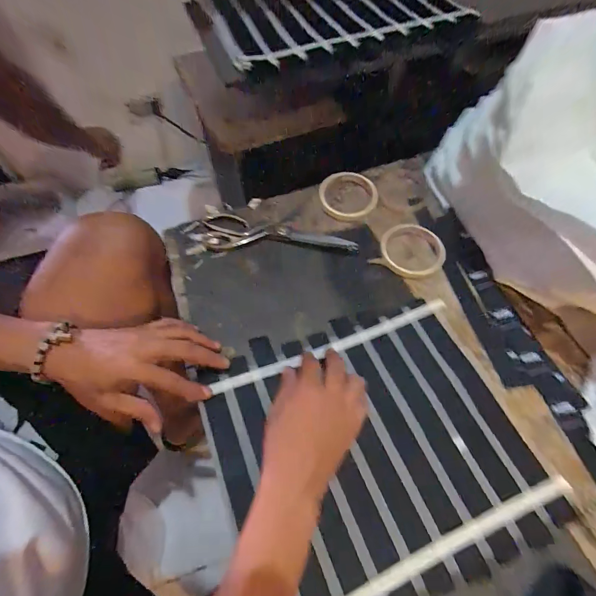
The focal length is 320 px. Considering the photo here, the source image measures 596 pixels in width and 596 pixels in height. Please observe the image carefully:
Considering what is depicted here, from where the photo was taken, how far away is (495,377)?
391 mm

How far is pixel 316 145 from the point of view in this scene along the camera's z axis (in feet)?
2.159

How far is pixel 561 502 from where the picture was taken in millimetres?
320

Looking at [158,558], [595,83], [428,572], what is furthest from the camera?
[158,558]

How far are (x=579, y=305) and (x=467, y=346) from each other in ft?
0.507

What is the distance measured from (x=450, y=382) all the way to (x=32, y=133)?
1016 millimetres

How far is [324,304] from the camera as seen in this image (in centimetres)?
43.5

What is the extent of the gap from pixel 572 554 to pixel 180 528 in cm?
64.3

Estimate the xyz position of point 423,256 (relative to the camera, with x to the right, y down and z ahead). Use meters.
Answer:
(0.181, -0.060, 0.471)

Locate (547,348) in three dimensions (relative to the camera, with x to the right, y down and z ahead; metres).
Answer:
(0.310, 0.064, 0.407)

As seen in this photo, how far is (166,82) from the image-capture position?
27.10 inches

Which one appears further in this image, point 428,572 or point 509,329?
point 509,329

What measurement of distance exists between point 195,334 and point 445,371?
0.305m

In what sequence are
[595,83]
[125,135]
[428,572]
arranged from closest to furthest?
[428,572], [595,83], [125,135]

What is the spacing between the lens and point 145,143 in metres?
1.037

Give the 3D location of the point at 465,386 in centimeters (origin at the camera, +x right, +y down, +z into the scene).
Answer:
(20.0, 10.6, 38.6)

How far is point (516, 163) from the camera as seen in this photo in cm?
38.0

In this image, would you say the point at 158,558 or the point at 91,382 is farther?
the point at 158,558

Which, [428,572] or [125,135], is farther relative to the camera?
[125,135]

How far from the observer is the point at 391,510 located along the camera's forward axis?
312 mm

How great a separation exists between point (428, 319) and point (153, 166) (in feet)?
3.475

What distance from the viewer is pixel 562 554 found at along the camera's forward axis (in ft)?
0.972

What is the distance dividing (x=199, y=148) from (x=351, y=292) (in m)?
0.811
